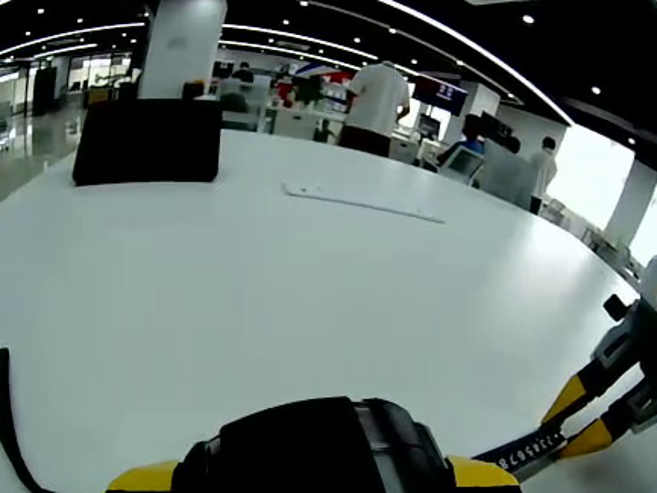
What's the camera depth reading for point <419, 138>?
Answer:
About 3800 mm.
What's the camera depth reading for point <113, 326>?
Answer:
About 173 mm.
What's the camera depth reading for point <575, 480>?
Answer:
About 138 mm.
